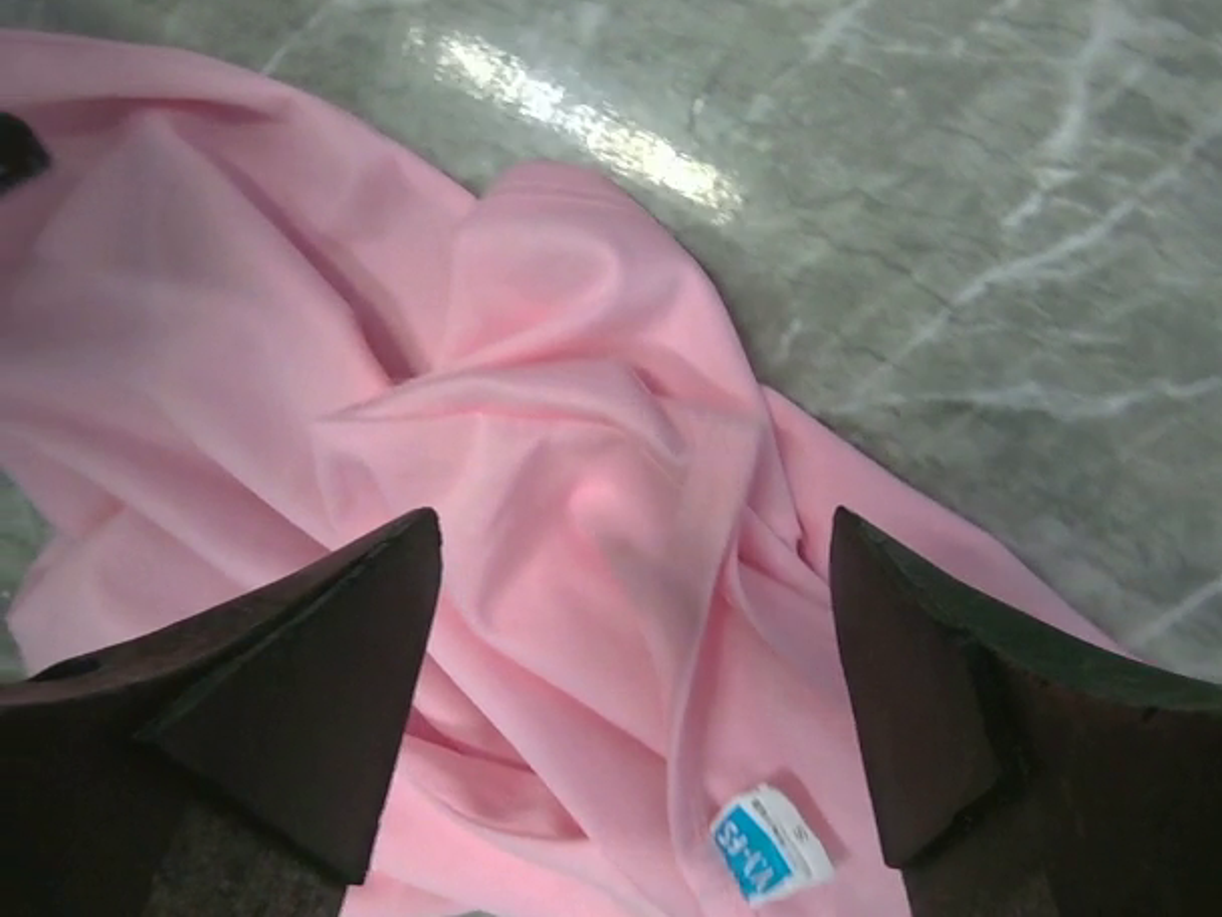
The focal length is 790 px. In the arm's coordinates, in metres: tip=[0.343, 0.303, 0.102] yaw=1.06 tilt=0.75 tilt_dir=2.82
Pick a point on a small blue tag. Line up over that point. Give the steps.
Small blue tag: at (764, 847)
Going straight down, the gripper lands at: (671, 481)
Gap right in the picture ~ 0.024 m
Gap up in the picture ~ -0.088 m
Picture right, in the arm's axes = (cos(yaw), sin(yaw)) = (cos(1.06), sin(1.06)) = (0.489, 0.872)
Picture up, in the arm's axes = (-sin(yaw), cos(yaw)) = (-0.872, 0.489)
Move = gap right * picture right + gap up * picture up = 0.024 * (0.489, 0.872) + (-0.088) * (-0.872, 0.489) = (0.088, -0.022) m
Goal = tip + move = (0.343, 0.303) + (0.088, -0.022) = (0.431, 0.281) m
Distance to move = sqrt(0.088**2 + (-0.022)**2) = 0.091 m
Lined up already (within 0.02 m)? 0.091 >= 0.02, so no
